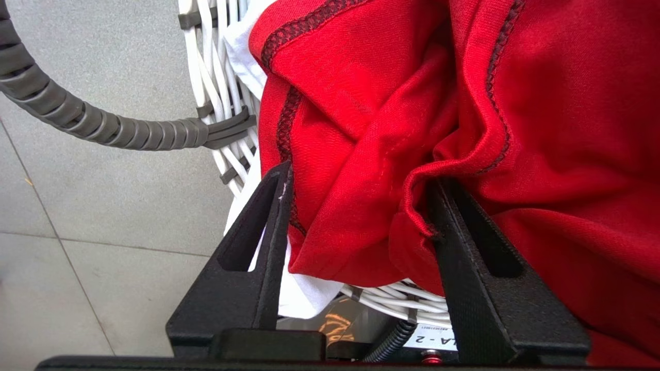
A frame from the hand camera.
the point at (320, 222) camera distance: 13.5 cm
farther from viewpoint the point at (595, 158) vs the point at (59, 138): the point at (59, 138)
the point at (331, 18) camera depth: 11.4 cm
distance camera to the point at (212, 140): 17.3 cm
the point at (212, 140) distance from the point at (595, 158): 16.1 cm
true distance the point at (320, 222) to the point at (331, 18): 7.5 cm
